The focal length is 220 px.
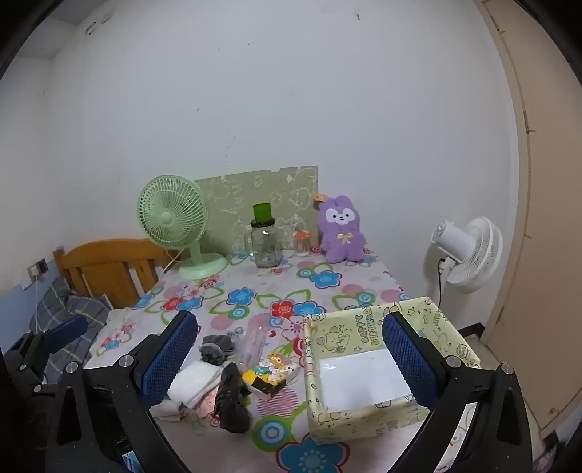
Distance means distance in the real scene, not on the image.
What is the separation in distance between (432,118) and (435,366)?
90.6 cm

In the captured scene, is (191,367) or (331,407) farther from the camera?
(191,367)

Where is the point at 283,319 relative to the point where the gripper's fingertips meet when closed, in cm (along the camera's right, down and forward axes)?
(-1.3, 10.5, 30.9)

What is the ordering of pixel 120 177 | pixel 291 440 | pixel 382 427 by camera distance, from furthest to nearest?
pixel 120 177 → pixel 291 440 → pixel 382 427

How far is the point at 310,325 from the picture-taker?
28.4 centimetres

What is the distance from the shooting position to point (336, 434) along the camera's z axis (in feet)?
0.557

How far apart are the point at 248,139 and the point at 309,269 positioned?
0.461 m

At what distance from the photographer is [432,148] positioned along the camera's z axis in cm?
65.1

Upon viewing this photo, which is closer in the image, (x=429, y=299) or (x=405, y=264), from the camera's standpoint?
(x=429, y=299)

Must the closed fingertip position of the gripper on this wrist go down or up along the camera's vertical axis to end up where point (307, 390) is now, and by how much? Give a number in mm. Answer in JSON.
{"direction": "down", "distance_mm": 99}

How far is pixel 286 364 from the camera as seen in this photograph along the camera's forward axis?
303mm

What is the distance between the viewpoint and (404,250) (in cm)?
79.9

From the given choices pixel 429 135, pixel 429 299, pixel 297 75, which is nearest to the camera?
pixel 429 299

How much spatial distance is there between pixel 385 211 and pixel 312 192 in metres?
0.273

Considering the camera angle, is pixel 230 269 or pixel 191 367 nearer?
pixel 191 367

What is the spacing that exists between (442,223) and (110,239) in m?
1.324

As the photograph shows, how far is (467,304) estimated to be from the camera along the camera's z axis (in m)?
0.908

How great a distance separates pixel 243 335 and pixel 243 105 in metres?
0.680

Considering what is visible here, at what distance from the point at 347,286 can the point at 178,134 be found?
2.423ft

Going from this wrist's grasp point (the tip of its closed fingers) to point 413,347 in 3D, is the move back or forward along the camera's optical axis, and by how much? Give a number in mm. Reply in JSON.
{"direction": "back", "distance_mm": 52}

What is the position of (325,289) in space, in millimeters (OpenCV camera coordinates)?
(86, 95, 531)

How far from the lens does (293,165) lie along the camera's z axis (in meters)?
0.697

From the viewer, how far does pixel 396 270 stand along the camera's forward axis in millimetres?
830

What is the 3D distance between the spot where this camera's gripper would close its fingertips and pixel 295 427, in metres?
0.212

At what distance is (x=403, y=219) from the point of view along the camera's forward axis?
0.756 meters

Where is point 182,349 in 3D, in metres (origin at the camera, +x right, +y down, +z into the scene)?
(-0.050, 0.046, 0.088)

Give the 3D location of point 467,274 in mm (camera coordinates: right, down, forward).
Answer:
(590, 82, 567)
